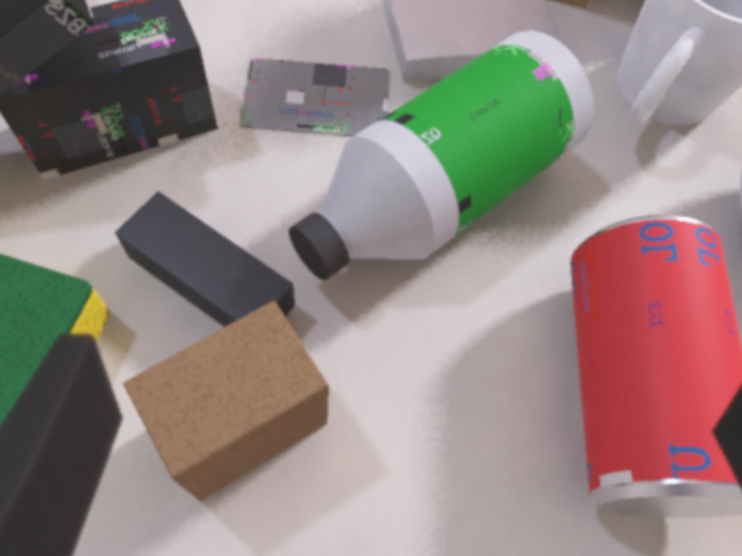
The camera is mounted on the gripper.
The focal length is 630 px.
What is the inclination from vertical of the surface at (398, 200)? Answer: 45 degrees
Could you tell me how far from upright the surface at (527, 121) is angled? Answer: 53 degrees
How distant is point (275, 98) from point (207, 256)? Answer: 5.0 inches
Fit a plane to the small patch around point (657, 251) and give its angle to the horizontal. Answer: 18 degrees
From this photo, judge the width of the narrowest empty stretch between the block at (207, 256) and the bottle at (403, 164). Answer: 0.5 inches
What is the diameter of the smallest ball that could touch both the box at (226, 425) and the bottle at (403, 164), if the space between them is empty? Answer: 1.3 inches
